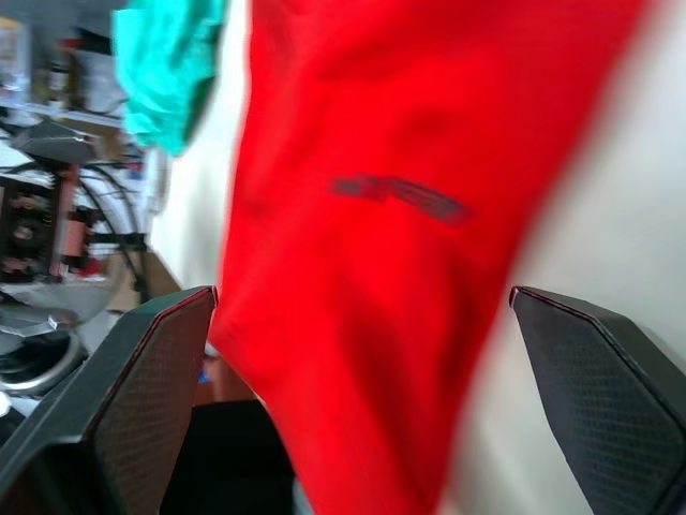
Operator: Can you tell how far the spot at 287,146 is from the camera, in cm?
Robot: 19.1 cm from the camera.
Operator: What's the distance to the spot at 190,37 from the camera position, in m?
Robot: 0.360 m from the camera.
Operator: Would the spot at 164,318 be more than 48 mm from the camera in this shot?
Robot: Yes.
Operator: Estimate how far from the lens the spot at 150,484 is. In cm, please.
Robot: Maybe 6.6 cm.
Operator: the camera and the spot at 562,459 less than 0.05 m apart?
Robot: No.
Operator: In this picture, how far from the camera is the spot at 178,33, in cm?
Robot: Looks like 36.1 cm.
